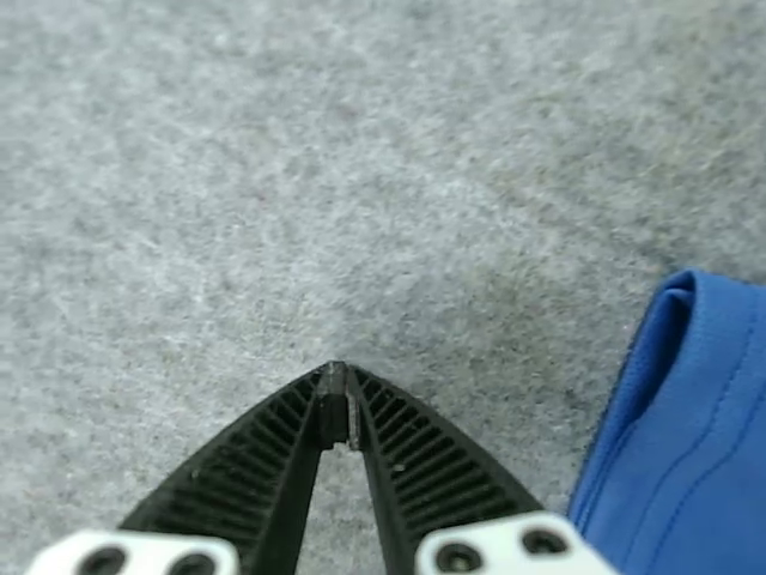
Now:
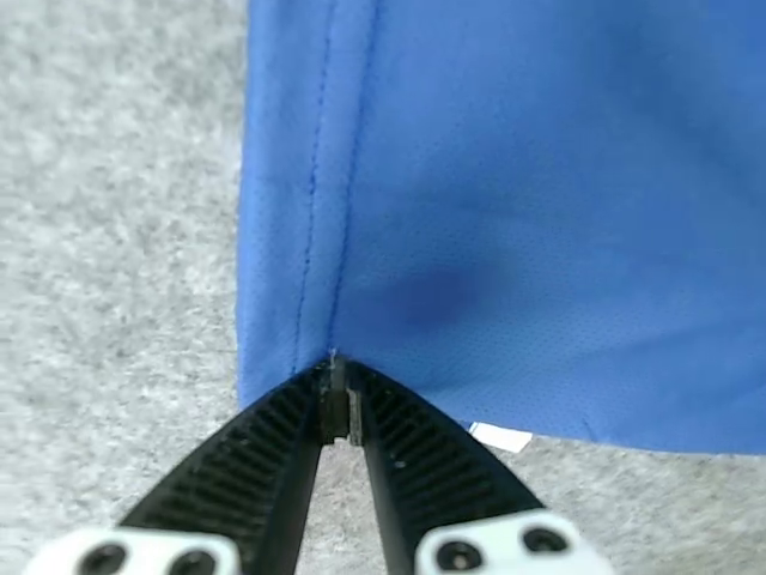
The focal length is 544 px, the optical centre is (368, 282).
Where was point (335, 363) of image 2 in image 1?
moved
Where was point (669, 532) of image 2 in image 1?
out of view
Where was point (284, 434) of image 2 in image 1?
on the gripper
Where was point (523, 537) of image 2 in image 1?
on the gripper
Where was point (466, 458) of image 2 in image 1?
on the gripper
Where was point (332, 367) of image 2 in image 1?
moved
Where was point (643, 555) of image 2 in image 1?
out of view
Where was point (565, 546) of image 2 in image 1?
on the gripper
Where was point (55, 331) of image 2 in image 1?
out of view
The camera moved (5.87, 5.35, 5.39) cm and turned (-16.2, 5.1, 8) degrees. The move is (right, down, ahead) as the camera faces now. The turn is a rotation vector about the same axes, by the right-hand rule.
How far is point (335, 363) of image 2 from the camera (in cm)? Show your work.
Same point in image 1: it moved, so can't triangulate
Depth ≈ 12.4 cm
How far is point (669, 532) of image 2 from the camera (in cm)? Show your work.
Same point in image 1: out of view, so can't triangulate
Depth ≈ 18.0 cm
